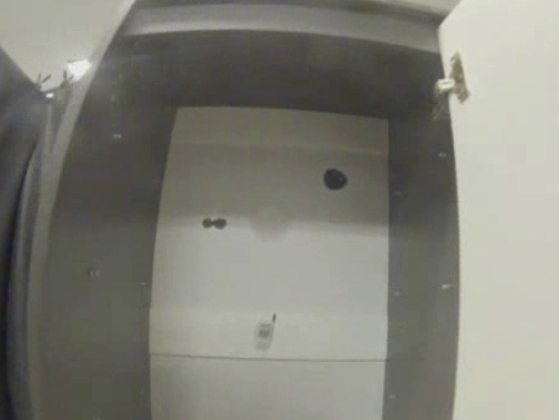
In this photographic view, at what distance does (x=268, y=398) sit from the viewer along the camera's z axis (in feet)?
1.644

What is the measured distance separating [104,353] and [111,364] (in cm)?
2.4

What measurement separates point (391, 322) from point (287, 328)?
0.475ft

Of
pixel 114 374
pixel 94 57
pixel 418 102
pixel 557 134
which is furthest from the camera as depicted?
pixel 418 102

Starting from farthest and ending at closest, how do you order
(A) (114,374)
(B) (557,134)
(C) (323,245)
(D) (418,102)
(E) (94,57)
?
(C) (323,245), (D) (418,102), (A) (114,374), (E) (94,57), (B) (557,134)

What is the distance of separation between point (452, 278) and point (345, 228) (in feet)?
0.846

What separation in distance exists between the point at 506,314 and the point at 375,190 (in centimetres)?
38.7

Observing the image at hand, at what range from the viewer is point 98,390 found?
12.87 inches

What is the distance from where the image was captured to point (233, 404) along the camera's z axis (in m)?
0.497

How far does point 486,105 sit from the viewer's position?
30.4 cm

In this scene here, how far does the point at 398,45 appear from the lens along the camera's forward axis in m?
0.388

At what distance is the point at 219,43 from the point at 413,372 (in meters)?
0.470

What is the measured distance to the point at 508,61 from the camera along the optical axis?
0.270 m

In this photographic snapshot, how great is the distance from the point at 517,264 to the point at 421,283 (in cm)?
18.9

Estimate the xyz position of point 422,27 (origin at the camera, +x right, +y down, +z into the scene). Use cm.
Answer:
(14.4, -24.7, 39.7)

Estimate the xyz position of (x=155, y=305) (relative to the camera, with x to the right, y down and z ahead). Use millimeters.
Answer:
(-177, 143, 537)

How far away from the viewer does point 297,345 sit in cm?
52.6

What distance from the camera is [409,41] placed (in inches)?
15.37

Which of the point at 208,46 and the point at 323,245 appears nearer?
the point at 208,46

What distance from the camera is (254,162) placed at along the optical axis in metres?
0.616

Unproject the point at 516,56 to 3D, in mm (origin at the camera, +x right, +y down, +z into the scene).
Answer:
(171, -152, 258)

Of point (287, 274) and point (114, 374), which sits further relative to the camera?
point (287, 274)

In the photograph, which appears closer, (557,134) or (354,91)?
(557,134)
